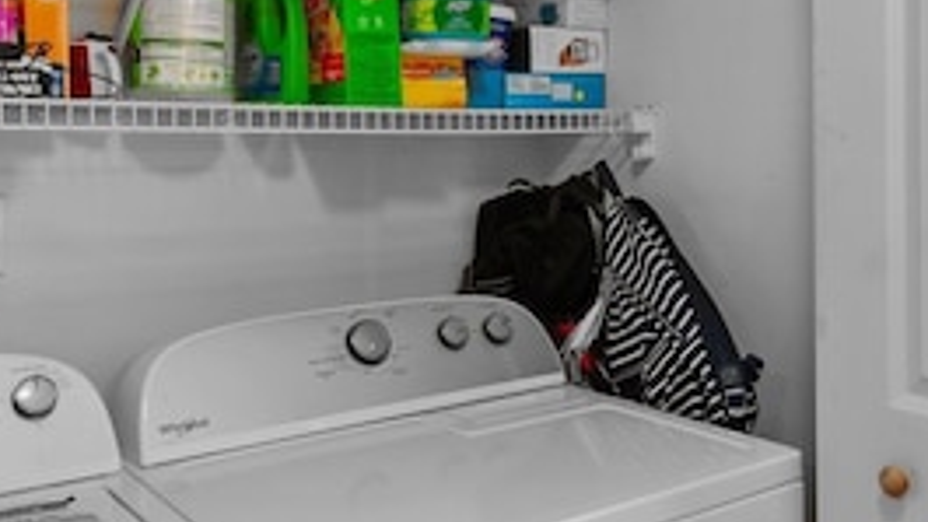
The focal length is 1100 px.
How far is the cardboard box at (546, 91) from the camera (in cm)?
220.9
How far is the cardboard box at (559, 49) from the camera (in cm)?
227.2
